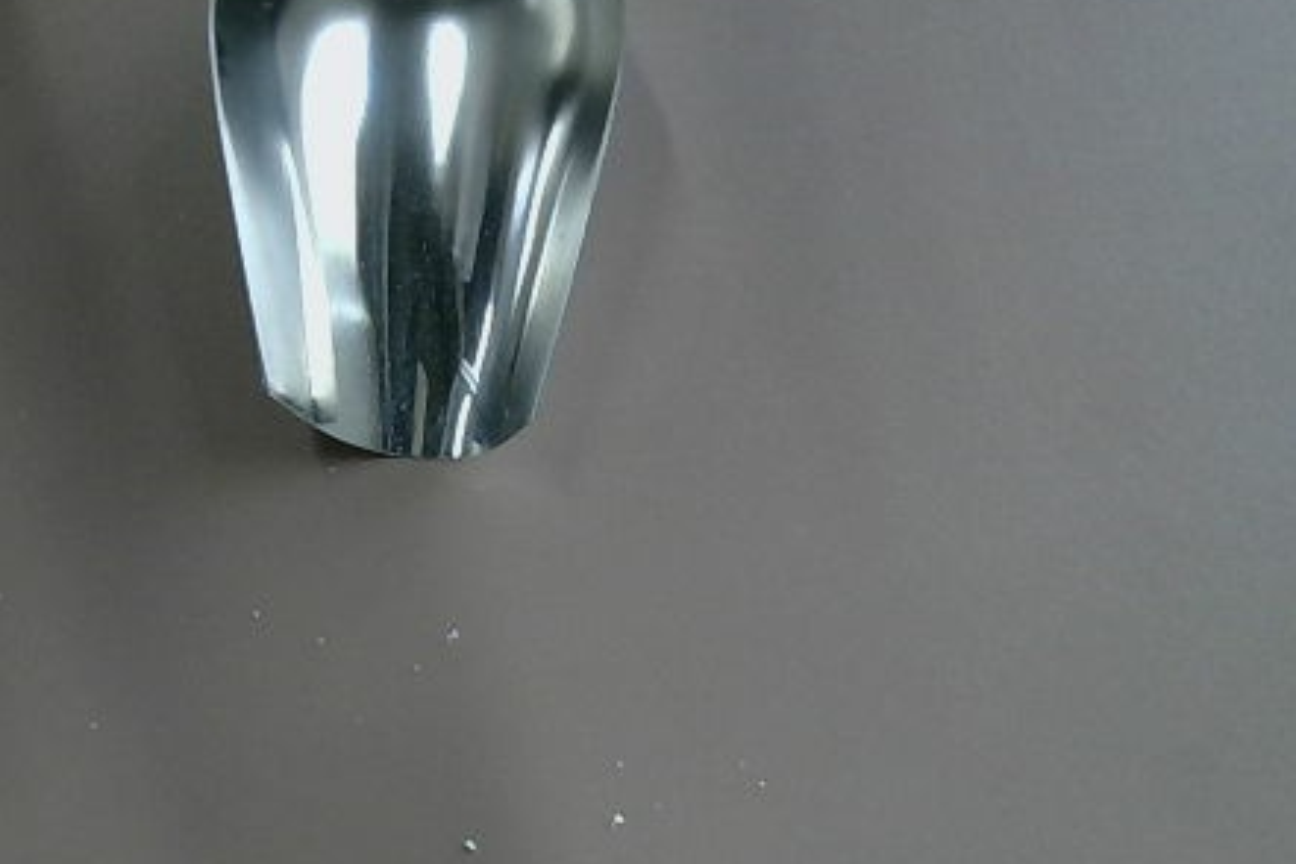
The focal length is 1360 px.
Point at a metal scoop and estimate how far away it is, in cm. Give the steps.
Pixel: (415, 16)
Endpoints: (227, 160), (598, 160)
Span in pixels = 598 - 227 = 371 px
Actual span ≈ 8.7 cm
Distance from the camera = focal length * actual span / span in pixels = 1360 * 8.7 / 371 = 31.9 cm
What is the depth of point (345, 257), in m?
0.329
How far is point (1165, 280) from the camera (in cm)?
32.9
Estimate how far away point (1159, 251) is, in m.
0.329
